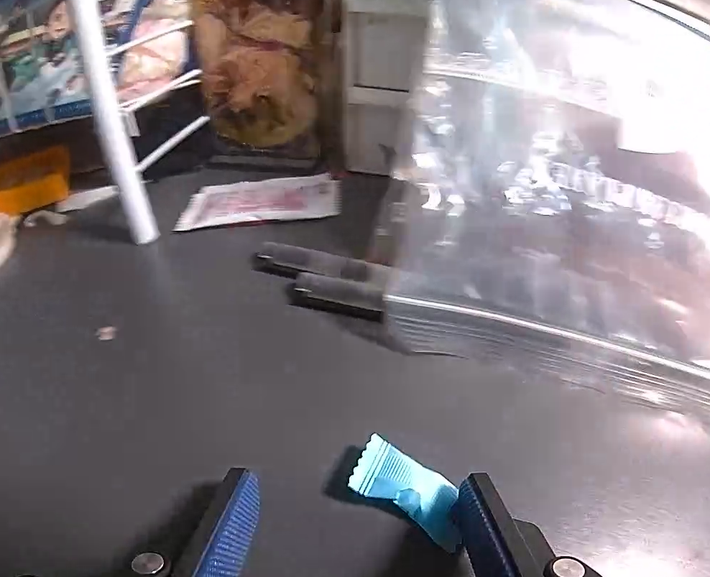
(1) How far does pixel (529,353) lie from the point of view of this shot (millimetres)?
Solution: 152
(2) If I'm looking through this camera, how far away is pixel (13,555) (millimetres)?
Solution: 96
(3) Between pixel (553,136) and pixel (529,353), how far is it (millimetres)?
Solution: 80
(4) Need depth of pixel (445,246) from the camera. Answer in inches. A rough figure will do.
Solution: 6
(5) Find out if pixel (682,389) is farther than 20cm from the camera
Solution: No
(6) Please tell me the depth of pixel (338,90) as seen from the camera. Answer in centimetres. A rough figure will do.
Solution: 23
